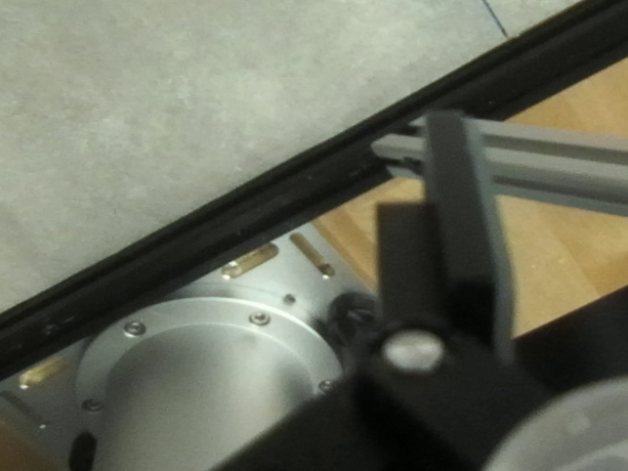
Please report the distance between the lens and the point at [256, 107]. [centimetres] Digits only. 41.6
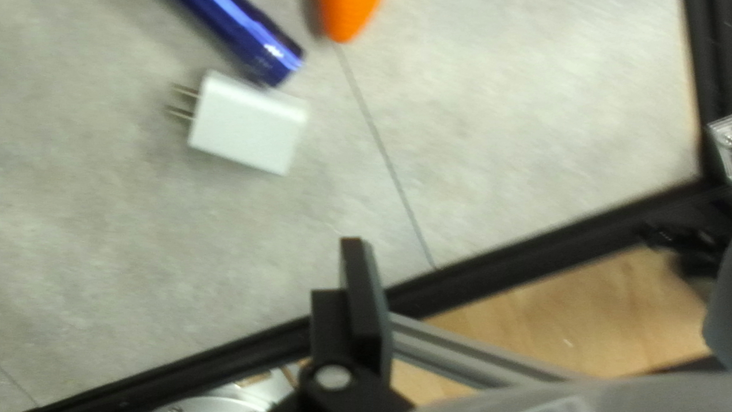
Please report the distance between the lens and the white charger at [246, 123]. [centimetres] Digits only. 31.0
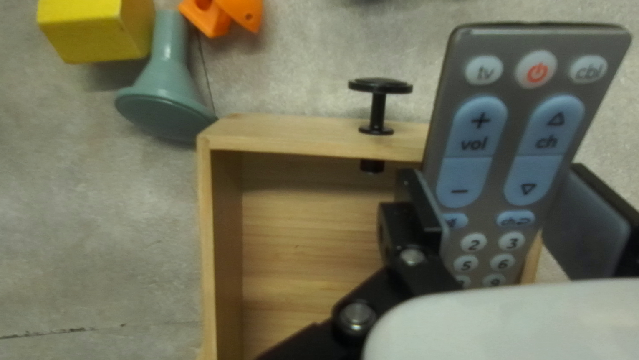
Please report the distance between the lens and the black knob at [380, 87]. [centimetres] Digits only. 19.9
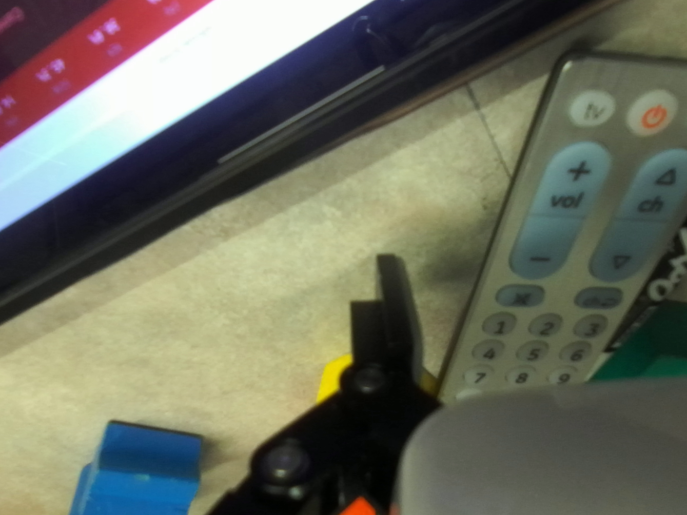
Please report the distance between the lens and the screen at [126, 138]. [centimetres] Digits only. 12.2
